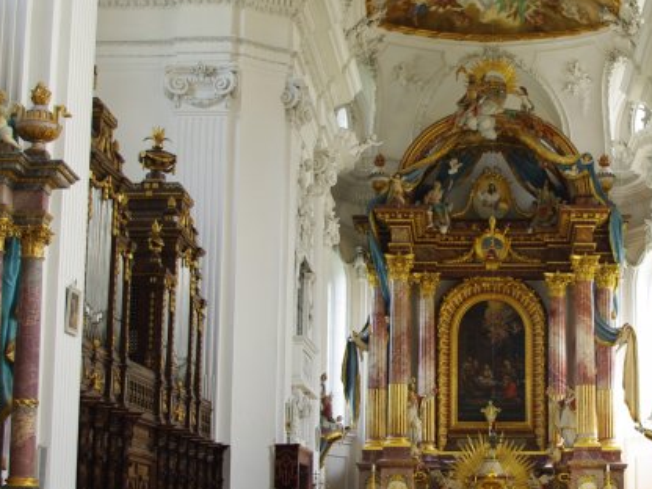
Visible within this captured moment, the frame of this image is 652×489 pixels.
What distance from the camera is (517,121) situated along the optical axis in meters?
29.3

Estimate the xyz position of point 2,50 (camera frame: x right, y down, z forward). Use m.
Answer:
(-2.53, -1.52, 11.55)

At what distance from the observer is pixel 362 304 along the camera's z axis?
102ft

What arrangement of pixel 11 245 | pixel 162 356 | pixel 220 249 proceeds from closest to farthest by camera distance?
pixel 11 245 < pixel 162 356 < pixel 220 249

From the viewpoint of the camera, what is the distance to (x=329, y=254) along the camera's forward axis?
27140 mm

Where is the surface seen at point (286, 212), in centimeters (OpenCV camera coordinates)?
(-55, -45, 2008)

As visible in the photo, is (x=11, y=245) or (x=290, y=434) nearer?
(x=11, y=245)

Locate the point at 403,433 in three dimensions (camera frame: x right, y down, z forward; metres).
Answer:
(1.54, 3.74, 27.97)

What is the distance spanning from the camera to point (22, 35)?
37.9 feet

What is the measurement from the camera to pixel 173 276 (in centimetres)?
1653

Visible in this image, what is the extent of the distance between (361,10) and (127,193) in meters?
12.5

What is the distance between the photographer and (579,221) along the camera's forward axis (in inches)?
1133

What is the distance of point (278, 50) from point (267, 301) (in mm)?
3582

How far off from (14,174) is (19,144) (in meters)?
0.29

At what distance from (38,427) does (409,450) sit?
17.5 m

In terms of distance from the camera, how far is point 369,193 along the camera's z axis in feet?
101

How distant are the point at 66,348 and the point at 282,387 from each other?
8.76 metres

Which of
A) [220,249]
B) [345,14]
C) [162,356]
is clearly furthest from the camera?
[345,14]

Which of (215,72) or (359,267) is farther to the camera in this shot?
(359,267)

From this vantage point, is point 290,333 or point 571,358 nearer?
point 290,333

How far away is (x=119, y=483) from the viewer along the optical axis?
46.3 ft

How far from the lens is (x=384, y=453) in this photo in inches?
1089

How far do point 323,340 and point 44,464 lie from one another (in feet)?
50.8
